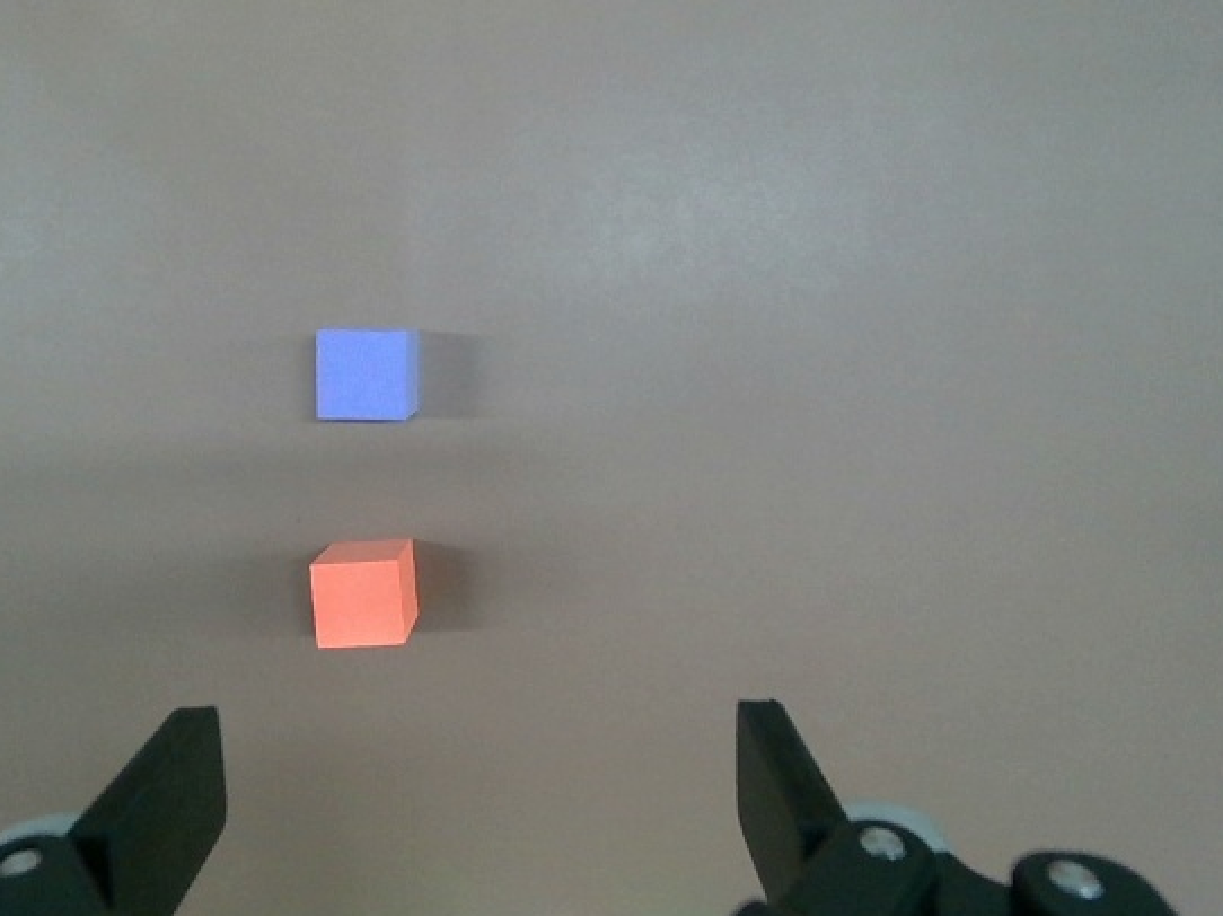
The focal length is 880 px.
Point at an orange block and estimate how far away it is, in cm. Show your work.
Pixel: (364, 578)
Endpoints: (361, 541), (366, 647)
Apparent size = √((366 − 361)² + (647 − 541)²) = 106 px
Actual size ≈ 7.5 cm
Distance from the camera = focal length × actual size ÷ apparent size = 880 × 7.5 ÷ 106 = 62.3 cm
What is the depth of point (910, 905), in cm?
9.4
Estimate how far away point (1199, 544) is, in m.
0.644
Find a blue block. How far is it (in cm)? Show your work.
Pixel: (364, 364)
Endpoints: (317, 375), (418, 375)
Apparent size = 418 − 317 = 101 px
Actual size ≈ 6.8 cm
Distance from the camera = focal length × actual size ÷ apparent size = 880 × 6.8 ÷ 101 = 59.2 cm
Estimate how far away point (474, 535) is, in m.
0.659
